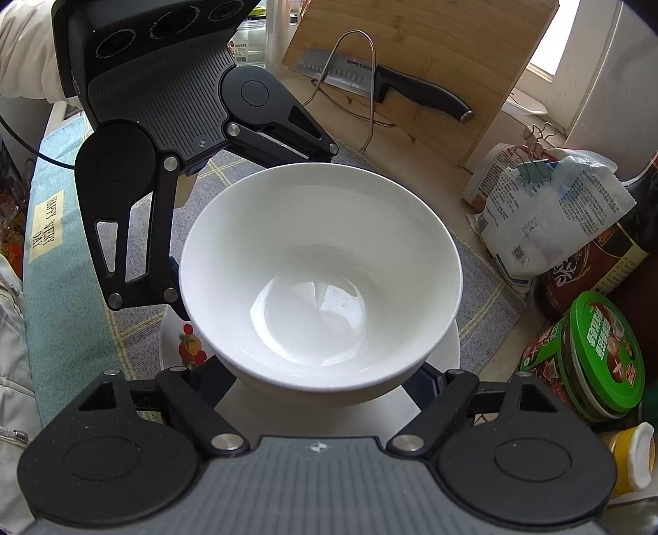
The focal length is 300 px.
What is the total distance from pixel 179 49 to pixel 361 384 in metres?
0.172

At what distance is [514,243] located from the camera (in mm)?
240

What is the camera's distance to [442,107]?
0.827ft

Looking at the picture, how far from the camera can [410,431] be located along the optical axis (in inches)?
2.37

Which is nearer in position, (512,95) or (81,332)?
(81,332)

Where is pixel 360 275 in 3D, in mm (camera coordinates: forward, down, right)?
(148, -3, 21)

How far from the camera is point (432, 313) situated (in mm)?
106

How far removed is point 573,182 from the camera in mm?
176

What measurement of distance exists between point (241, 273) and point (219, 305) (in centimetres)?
2.3

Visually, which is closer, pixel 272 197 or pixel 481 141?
pixel 272 197

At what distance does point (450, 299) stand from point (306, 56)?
0.441 metres

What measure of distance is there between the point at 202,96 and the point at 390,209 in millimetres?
113

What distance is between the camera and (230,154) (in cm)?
33.7

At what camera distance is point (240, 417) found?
0.165m

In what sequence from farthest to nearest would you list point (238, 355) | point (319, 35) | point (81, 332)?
point (319, 35) → point (81, 332) → point (238, 355)

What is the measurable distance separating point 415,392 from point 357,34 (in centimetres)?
41.9

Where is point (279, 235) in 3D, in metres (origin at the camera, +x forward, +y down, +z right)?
(0.144, -0.022, -0.019)

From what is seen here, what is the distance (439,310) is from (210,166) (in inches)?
12.22

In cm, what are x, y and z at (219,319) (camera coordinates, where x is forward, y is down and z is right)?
(10.8, 1.3, -3.6)

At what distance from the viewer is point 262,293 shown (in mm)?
142

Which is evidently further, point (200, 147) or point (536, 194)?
point (536, 194)

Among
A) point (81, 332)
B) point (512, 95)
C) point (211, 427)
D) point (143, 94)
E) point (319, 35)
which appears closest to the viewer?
point (211, 427)

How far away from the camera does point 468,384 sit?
8.2 centimetres
